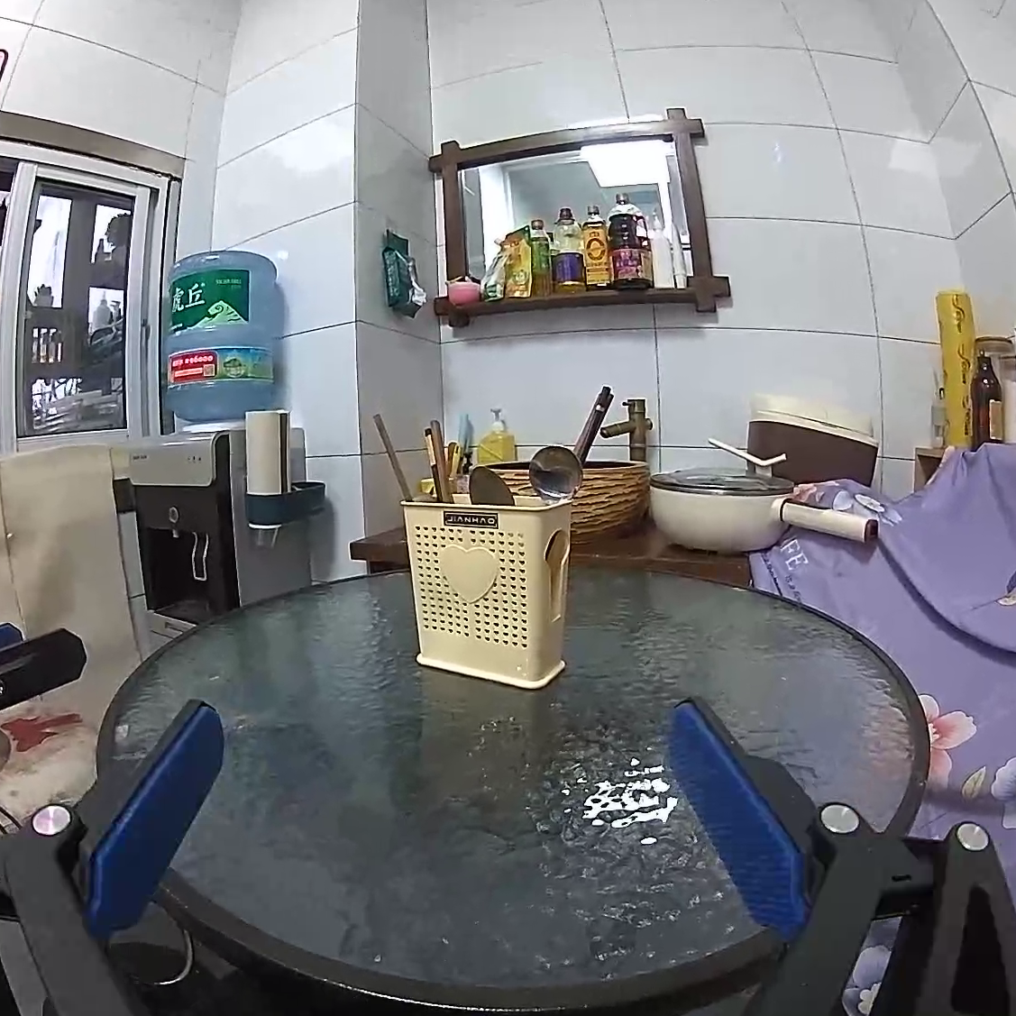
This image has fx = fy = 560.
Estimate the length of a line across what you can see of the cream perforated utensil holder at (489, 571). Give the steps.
True size ≈ 13.9 cm
Opposite edges: (413, 587), (565, 593)
Size in the image = √((565 − 413)² + (593 − 587)²) = 152 px
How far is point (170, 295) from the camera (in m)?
1.07
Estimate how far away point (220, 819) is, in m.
0.29
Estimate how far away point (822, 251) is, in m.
1.00
